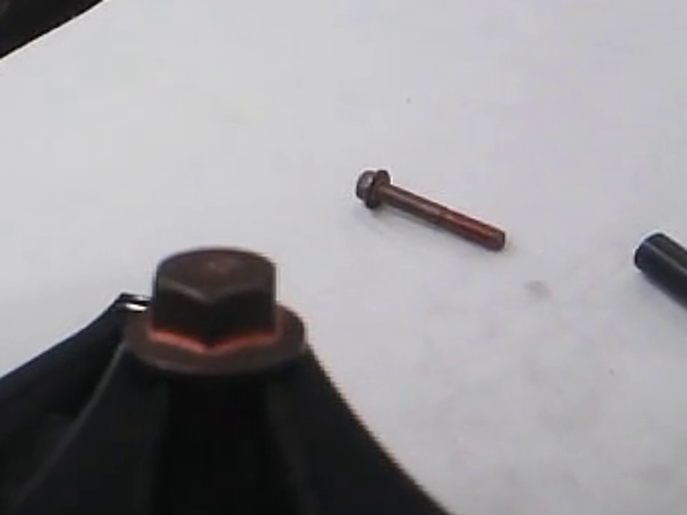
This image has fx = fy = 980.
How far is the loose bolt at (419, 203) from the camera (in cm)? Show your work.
Physical span ≈ 7.2 cm
Endpoints: (357, 182), (502, 232)
Span in the image = √((502 − 357)² + (232 − 182)²) = 153 px
Depth = focal length × physical span ÷ span in the image = 980 × 7.2 ÷ 153 = 46.1 cm
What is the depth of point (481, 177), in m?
0.473
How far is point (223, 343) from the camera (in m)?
0.109
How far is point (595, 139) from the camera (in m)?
0.470
